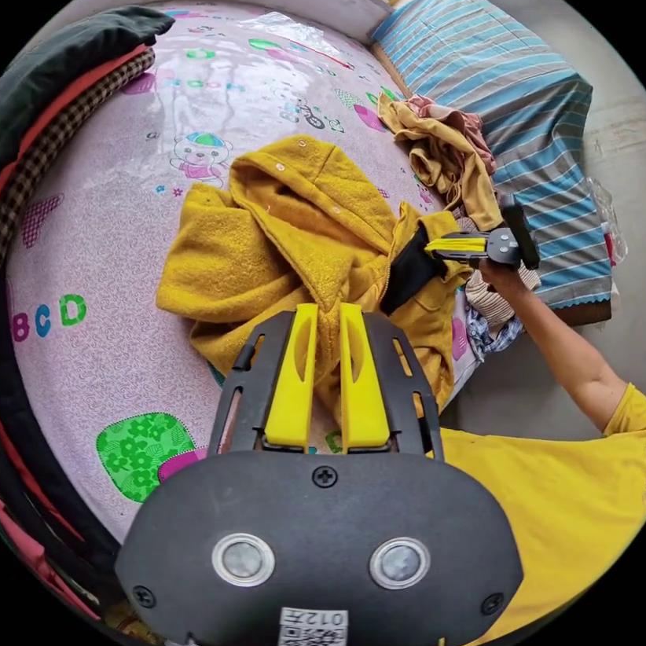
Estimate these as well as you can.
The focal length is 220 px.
measured depth of the spot at pixel <478, 376>: 180.3 centimeters
the spot at pixel <204, 230> depth from viewpoint: 22.0 centimeters
the spot at pixel <227, 289> depth value: 23.6 centimeters
the spot at pixel <156, 411> observed depth: 22.8 centimeters
the spot at pixel <197, 316> depth value: 21.9 centimeters
depth to the spot at pixel <175, 245>: 21.7 centimeters
range to the spot at pixel <289, 170>: 28.8 centimeters
